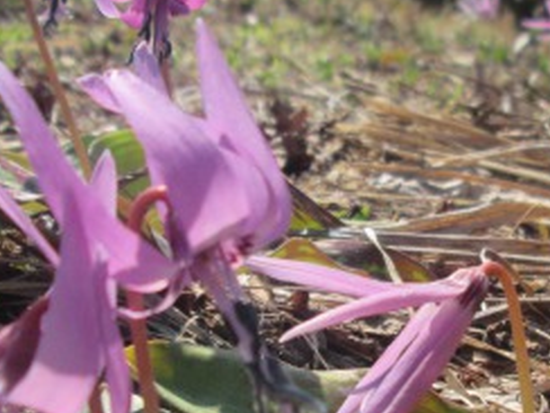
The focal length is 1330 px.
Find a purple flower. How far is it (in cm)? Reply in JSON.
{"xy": [213, 190], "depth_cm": 18.0}
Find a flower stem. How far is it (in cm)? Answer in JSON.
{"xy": [521, 368], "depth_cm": 24.5}
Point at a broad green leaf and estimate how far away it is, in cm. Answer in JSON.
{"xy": [235, 391], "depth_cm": 26.3}
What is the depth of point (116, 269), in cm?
17.8
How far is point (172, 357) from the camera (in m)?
0.27
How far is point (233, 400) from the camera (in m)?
0.26
